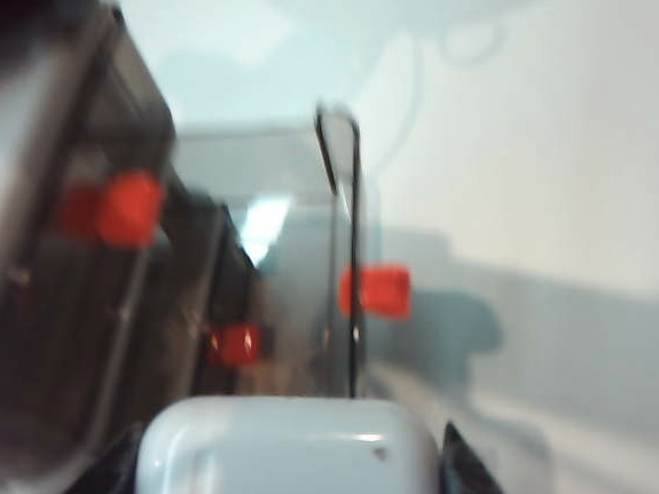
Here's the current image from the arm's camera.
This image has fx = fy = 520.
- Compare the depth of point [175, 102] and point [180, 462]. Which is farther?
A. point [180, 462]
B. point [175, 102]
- B
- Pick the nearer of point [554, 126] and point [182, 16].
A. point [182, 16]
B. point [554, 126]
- B
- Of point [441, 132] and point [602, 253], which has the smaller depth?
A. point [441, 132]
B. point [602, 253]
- B
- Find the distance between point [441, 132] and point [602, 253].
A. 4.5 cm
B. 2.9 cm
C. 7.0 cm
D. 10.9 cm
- D
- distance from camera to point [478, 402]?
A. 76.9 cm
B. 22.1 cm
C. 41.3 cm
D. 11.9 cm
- B
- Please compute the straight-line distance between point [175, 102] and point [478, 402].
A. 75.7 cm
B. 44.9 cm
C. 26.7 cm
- C
